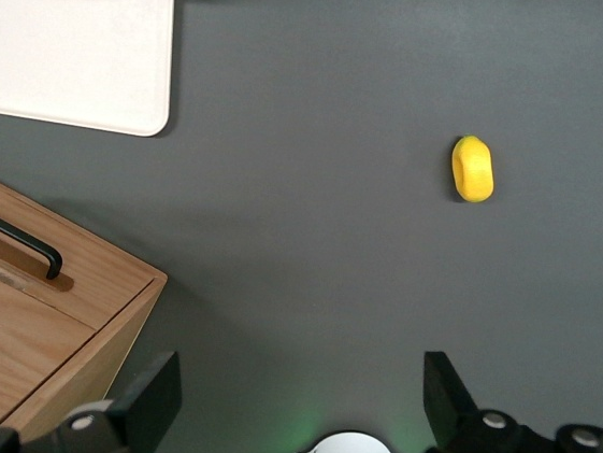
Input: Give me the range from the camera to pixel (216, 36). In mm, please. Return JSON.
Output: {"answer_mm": 517}
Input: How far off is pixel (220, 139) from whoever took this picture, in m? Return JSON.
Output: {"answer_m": 0.556}
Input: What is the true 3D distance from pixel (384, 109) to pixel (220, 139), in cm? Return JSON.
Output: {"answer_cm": 21.9}
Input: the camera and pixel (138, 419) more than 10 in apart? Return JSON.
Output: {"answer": false}
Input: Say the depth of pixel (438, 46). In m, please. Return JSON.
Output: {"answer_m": 0.501}
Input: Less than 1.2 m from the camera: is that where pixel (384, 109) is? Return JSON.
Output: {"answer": true}
